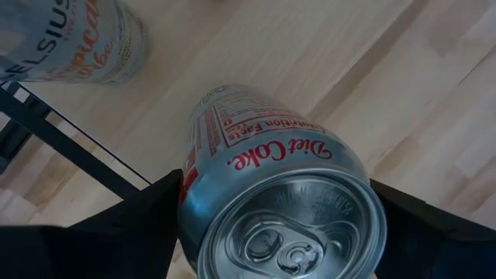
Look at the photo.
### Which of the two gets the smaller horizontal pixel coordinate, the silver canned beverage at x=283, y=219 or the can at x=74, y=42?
the can

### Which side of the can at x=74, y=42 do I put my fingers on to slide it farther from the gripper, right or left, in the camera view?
right

